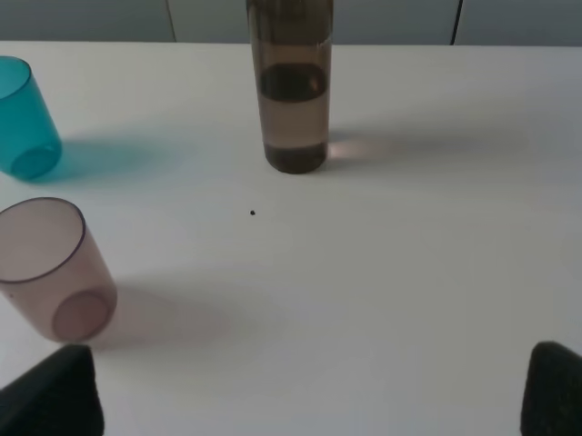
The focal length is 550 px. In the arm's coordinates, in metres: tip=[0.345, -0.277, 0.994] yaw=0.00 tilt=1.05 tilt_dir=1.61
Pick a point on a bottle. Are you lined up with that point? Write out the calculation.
Bottle: pixel (293, 91)
Spot straight below the gripper: below the picture
Error right in the picture ~ -0.002 m
Error up in the picture ~ 0.300 m
Picture right, in the arm's axes = (cos(yaw), sin(yaw)) = (cos(0.00), sin(0.00)) = (1.000, 0.000)
Picture up, in the arm's axes = (-sin(yaw), cos(yaw)) = (0.000, 1.000)
Move = error right * picture right + error up * picture up = -0.002 * (1.000, 0.000) + 0.300 * (0.000, 1.000) = (-0.002, 0.300) m
New position = tip + move = (0.345, -0.277) + (-0.002, 0.300) = (0.343, 0.023) m
Distance to move = sqrt((-0.002)**2 + 0.300**2) = 0.300 m
Lined up (within 0.02 m)? 0.300 >= 0.02, so no
